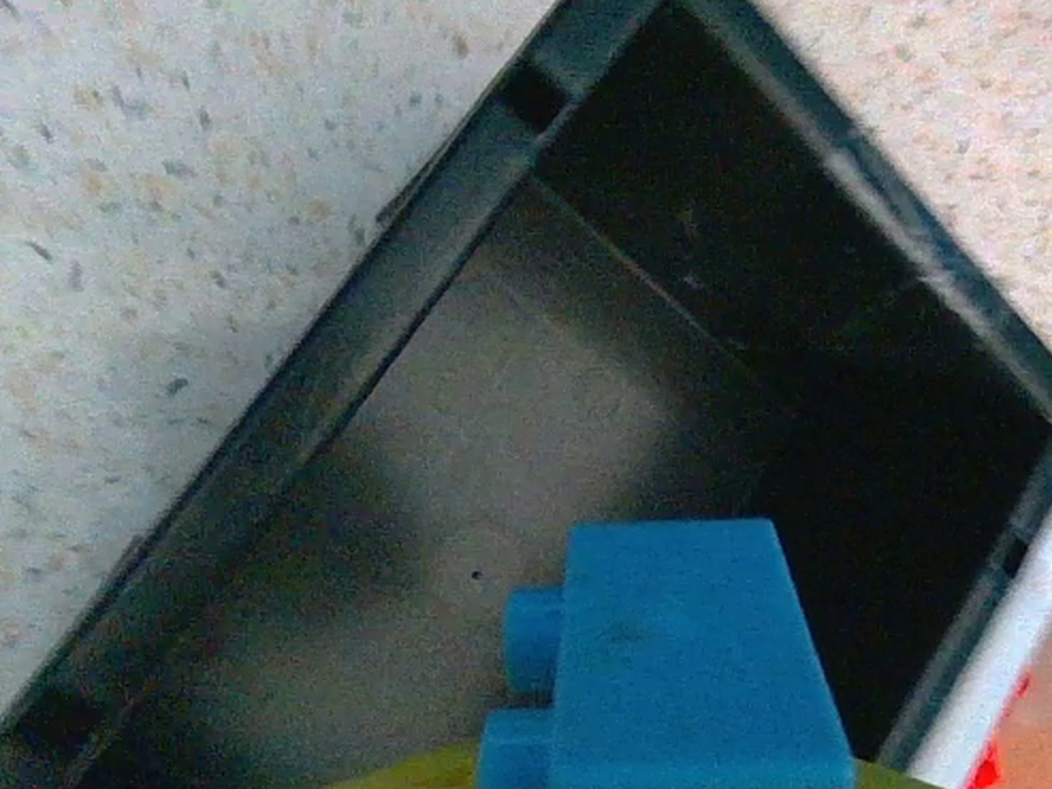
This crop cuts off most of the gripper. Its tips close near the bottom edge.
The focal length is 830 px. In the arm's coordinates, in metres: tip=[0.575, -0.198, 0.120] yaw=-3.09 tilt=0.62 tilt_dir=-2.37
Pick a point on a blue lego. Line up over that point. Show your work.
Blue lego: pixel (677, 758)
Where the gripper would land: (433, 604)
Gap right in the image ~ -0.015 m (as if seen from straight overhead; perspective puts the point's pixel right of the landing spot)
Gap up in the image ~ 0.019 m (as if seen from straight overhead; perspective puts the point's pixel below the landing spot)
Image right, in the arm's axes = (cos(yaw), sin(yaw)) = (cos(-3.09), sin(-3.09)) = (-0.999, -0.052)
Image up, in the arm's axes = (-sin(yaw), cos(yaw)) = (0.052, -0.999)
Move = gap right * image right + gap up * image up = -0.015 * (-0.999, -0.052) + 0.019 * (0.052, -0.999) = (0.016, -0.018) m
New position = tip + move = (0.575, -0.198) + (0.016, -0.018) = (0.591, -0.216) m
Distance to move = sqrt(0.016**2 + (-0.018)**2) = 0.024 m
Lined up already (within 0.02 m)? 0.024 >= 0.02, so no
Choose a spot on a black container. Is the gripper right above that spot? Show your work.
Black container: pixel (485, 393)
Where the gripper would land: (433, 604)
Gap right in the image ~ 0.011 m
Gap up in the image ~ 0.045 m
Image right, in the arm's axes = (cos(yaw), sin(yaw)) = (cos(-3.09), sin(-3.09)) = (-0.999, -0.052)
Image up, in the arm's axes = (-sin(yaw), cos(yaw)) = (0.052, -0.999)
Move = gap right * image right + gap up * image up = 0.011 * (-0.999, -0.052) + 0.045 * (0.052, -0.999) = (-0.009, -0.046) m
New position = tip + move = (0.575, -0.198) + (-0.009, -0.046) = (0.566, -0.244) m
Distance to move = sqrt((-0.009)**2 + (-0.046)**2) = 0.047 m
Lined up (within 0.02 m)? 0.047 >= 0.02, so no
